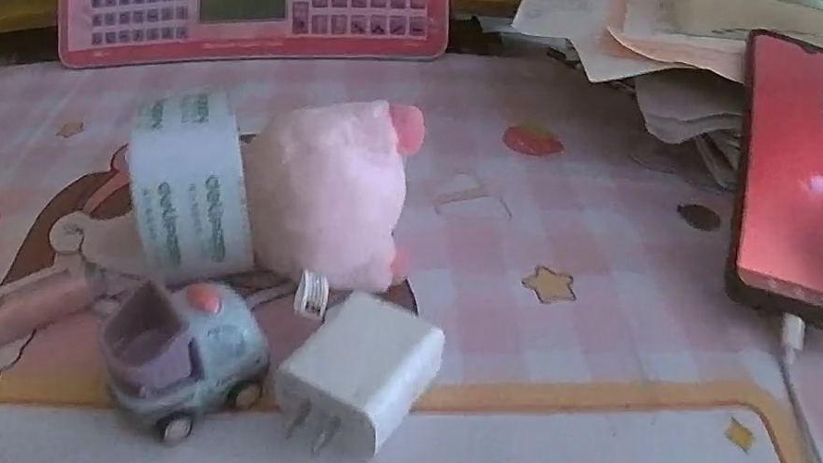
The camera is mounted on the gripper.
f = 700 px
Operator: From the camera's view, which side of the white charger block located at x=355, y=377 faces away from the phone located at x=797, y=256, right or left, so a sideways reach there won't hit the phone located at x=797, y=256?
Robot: Left.
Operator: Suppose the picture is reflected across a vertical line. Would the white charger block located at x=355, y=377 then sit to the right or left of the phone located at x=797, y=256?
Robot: Right.
